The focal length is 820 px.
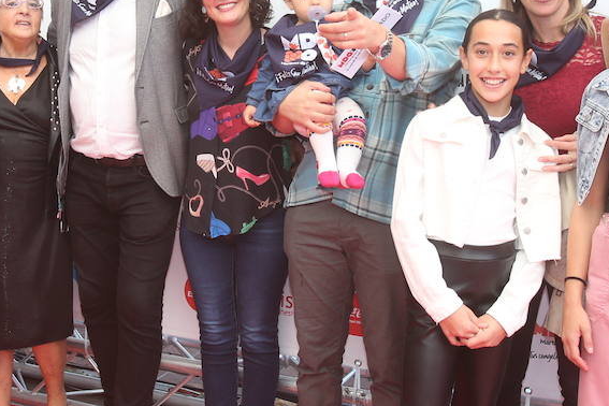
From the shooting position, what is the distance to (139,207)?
2.92 m

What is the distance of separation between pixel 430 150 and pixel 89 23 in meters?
1.36

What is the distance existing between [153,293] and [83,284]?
29 cm

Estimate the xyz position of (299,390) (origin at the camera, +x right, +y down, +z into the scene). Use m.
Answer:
(-0.03, 0.62, 2.84)

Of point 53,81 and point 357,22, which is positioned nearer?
point 357,22

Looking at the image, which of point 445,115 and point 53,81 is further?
point 53,81

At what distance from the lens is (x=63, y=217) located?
121 inches

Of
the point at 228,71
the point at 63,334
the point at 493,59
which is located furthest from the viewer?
the point at 63,334

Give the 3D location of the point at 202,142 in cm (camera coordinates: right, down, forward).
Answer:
(-35, -21, 279)

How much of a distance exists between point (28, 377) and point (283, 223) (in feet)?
6.44

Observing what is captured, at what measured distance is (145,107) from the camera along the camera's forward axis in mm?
2828

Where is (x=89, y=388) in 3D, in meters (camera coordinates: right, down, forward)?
(-1.00, 0.85, 3.82)

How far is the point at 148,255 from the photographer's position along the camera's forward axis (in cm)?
294

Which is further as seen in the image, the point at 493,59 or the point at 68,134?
the point at 68,134

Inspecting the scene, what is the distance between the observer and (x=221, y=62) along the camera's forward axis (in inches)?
108

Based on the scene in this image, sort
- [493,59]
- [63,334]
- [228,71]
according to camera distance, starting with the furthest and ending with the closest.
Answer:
[63,334] > [228,71] > [493,59]

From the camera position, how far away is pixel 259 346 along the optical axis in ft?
9.57

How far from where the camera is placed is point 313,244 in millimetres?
2650

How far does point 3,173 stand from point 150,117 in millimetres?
621

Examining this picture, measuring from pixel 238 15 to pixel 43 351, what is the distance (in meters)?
1.61

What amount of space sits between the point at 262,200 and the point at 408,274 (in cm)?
63

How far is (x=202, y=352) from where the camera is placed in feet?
9.72

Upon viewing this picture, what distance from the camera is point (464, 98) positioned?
232cm
